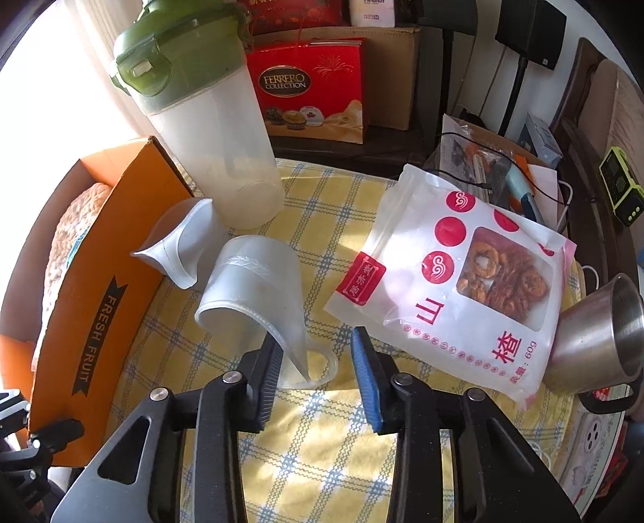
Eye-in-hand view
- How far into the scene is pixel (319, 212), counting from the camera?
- 20 cm
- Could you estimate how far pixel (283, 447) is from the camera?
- 12 cm
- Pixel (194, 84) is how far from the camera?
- 8 cm
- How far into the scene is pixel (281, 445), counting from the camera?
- 12 cm
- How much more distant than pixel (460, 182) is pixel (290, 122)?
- 12 cm
